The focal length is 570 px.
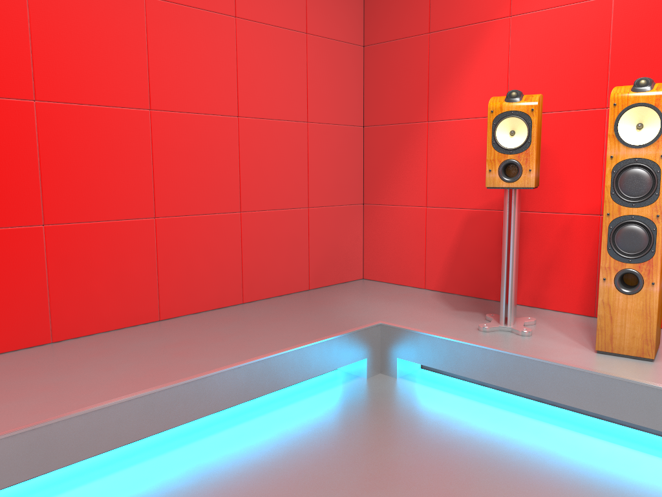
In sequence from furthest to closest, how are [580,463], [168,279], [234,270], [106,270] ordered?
[234,270], [168,279], [106,270], [580,463]

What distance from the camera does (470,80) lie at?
10.3 feet

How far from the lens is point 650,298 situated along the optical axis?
2129 millimetres

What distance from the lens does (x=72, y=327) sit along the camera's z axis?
2.48 metres

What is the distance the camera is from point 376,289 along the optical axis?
138 inches

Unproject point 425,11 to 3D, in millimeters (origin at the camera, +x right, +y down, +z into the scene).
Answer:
(542, -1362, 3304)

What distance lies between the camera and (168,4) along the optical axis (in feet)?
8.75

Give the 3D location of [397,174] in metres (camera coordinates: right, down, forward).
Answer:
(0.41, -0.46, 3.56)

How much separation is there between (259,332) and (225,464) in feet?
2.43

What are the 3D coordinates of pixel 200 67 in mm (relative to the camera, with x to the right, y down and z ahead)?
(-643, -887, 2815)

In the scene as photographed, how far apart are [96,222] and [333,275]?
5.10 ft

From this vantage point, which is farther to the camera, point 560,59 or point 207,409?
point 560,59

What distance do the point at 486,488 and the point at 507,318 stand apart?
3.45ft

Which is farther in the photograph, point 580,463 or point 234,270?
point 234,270

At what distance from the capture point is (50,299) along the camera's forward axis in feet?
7.89

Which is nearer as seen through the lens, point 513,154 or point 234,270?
point 513,154

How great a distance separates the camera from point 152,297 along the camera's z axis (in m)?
2.74

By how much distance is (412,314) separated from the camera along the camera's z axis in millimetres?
2891

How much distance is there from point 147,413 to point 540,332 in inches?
66.1

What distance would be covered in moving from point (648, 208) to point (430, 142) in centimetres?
147

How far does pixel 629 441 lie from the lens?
2055 millimetres

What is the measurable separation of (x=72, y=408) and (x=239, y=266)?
1430mm

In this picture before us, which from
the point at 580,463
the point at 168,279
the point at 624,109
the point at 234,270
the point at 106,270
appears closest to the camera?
the point at 580,463
